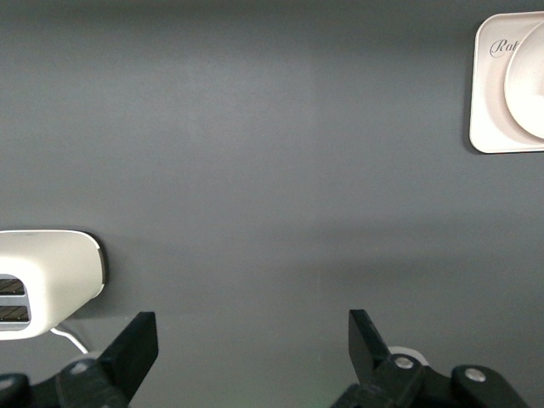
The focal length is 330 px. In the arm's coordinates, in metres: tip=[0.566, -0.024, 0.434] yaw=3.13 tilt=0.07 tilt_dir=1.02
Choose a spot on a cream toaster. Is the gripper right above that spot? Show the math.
Cream toaster: pixel (47, 272)
Where the gripper would land: (277, 206)
Error right in the picture ≈ -0.331 m
Error up in the picture ≈ -0.071 m
Picture right, in the arm's axes = (cos(yaw), sin(yaw)) = (cos(3.13), sin(3.13)) = (-1.000, 0.012)
Picture up, in the arm's axes = (-sin(yaw), cos(yaw)) = (-0.012, -1.000)
Move = error right × picture right + error up × picture up = -0.331 × (-1.000, 0.012) + (-0.071) × (-0.012, -1.000) = (0.332, 0.067) m
Target = tip + move = (0.566, -0.024) + (0.332, 0.067) = (0.898, 0.043) m
Distance to move = √(0.332² + 0.067²) = 0.339 m
Lined up (within 0.02 m)? 0.339 ≥ 0.02, so no
